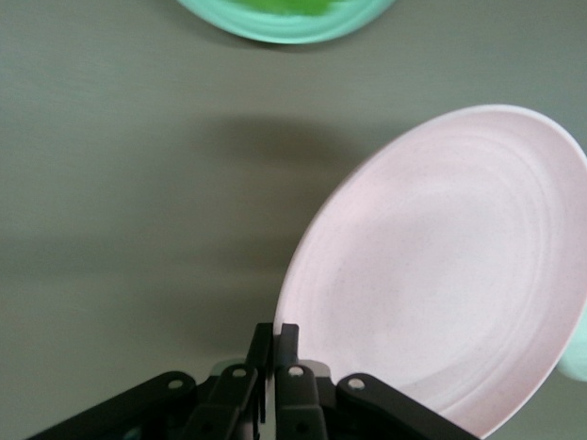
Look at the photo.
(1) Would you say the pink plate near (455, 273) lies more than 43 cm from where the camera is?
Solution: No
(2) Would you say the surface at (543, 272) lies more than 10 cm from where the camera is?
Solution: Yes
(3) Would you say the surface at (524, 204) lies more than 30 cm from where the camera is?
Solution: No
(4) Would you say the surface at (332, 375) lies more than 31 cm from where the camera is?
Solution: No
